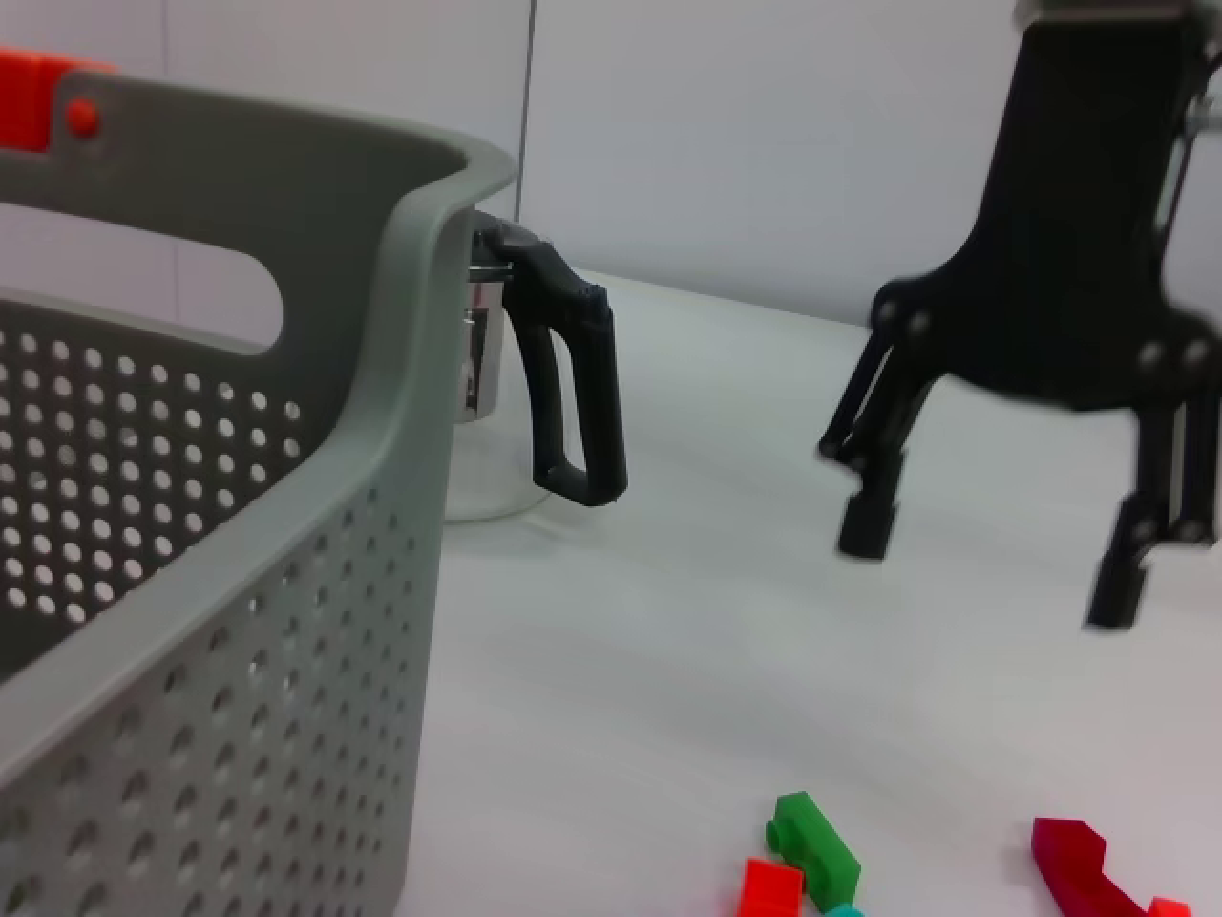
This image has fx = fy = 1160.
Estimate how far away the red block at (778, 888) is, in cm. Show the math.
Actual span: about 1.6 cm
Opposite edges: (743, 888), (802, 888)
Apparent span = 802 - 743 = 59 px
Distance = focal length * actual span / apparent span = 1160 * 1.6 / 59 = 31.5 cm
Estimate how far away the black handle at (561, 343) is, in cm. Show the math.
Actual span: about 10.8 cm
Opposite edges: (540, 241), (596, 505)
Apparent span = sqrt((596 - 540)^2 + (505 - 241)^2) = 270 px
Distance = focal length * actual span / apparent span = 1160 * 10.8 / 270 = 46.4 cm
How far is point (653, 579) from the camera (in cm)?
47.1
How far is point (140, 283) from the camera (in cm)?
53.0
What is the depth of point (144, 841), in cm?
15.9
